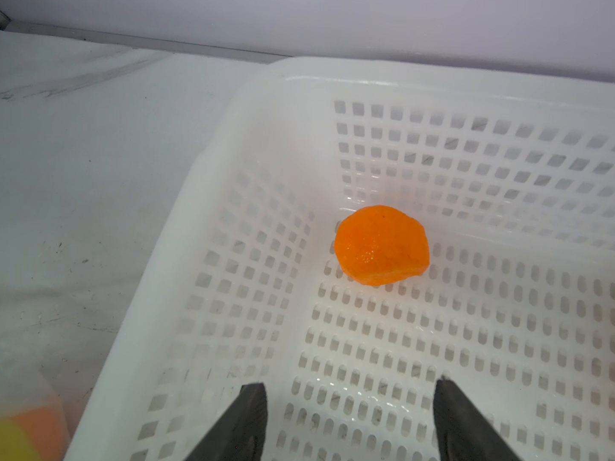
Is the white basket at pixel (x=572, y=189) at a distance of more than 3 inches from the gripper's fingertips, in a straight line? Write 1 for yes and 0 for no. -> 1
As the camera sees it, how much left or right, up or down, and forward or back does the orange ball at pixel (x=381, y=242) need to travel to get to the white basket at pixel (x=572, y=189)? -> 4.2 inches to the right; 1.1 inches up; 0.3 inches back
